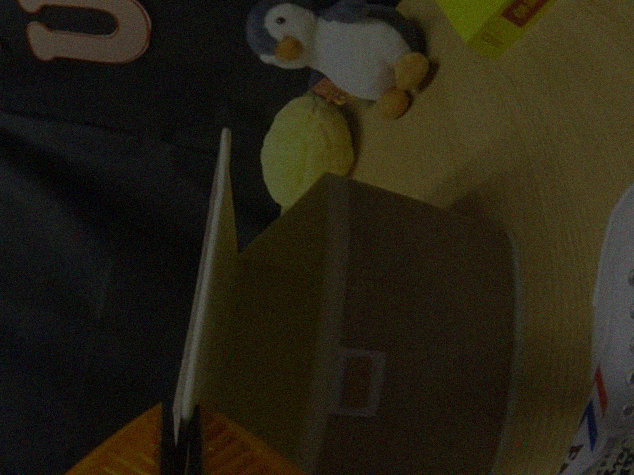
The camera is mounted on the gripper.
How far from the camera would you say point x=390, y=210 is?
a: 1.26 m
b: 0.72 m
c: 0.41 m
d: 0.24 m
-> d
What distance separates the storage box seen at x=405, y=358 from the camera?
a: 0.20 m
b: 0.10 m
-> a
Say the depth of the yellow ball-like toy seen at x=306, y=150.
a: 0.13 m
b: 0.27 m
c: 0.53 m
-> c
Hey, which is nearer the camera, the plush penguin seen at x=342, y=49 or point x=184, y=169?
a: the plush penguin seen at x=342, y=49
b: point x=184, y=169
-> a
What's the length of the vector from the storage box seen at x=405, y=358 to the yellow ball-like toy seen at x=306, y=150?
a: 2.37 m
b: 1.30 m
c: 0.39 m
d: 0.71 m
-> c
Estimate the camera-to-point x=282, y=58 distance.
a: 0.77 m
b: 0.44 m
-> b
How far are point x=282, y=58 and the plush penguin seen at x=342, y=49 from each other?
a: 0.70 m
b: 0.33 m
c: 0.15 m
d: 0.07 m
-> d
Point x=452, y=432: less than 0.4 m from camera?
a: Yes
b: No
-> a
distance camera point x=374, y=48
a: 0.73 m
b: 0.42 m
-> b
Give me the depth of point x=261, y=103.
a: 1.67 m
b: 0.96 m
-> b
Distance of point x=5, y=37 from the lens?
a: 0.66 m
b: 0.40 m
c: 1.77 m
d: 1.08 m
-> a
